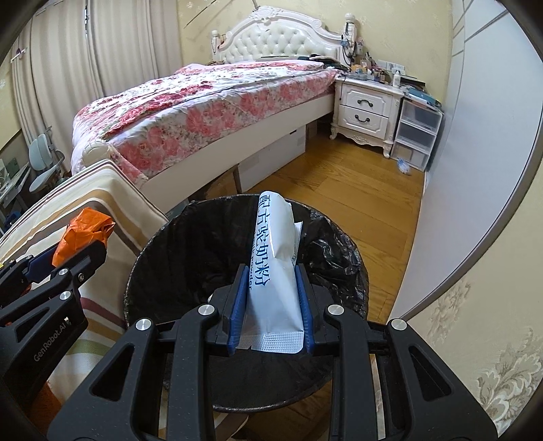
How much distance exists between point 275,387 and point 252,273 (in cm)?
13.1

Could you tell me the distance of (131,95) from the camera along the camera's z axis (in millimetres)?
1225

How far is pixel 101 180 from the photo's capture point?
0.811ft

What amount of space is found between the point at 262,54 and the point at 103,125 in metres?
1.987

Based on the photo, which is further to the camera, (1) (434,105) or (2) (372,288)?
(1) (434,105)

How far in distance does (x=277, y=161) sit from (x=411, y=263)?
95.4 cm

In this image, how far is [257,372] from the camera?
0.604 ft

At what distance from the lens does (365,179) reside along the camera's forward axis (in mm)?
1250

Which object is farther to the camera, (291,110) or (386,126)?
(386,126)

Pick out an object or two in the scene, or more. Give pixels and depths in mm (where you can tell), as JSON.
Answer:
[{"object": "orange bag", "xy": [85, 231]}, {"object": "white milk powder packet", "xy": [273, 244], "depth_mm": 106}, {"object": "bin", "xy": [163, 237], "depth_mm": 257}]

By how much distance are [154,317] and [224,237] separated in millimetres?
156

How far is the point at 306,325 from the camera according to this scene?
0.076 meters

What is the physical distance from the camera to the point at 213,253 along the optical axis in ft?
1.042

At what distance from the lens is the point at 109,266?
18.2cm

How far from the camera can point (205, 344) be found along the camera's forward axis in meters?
0.062

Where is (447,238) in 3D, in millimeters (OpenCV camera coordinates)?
(481, 53, 423)

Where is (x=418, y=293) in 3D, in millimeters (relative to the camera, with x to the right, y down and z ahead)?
(420, 213, 467)

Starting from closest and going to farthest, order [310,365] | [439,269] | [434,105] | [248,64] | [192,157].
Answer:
[310,365]
[439,269]
[192,157]
[434,105]
[248,64]
